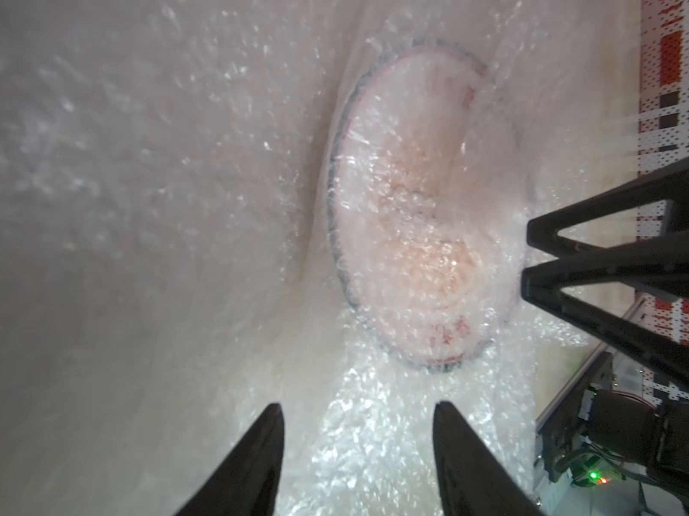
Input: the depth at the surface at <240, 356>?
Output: 13.4 centimeters
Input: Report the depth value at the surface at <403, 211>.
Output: 16.9 centimeters
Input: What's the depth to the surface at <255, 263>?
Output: 13.4 centimeters
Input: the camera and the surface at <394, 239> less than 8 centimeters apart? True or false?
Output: false
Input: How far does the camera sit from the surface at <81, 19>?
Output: 10.0 centimeters
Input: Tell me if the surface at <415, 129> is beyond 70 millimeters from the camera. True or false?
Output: true
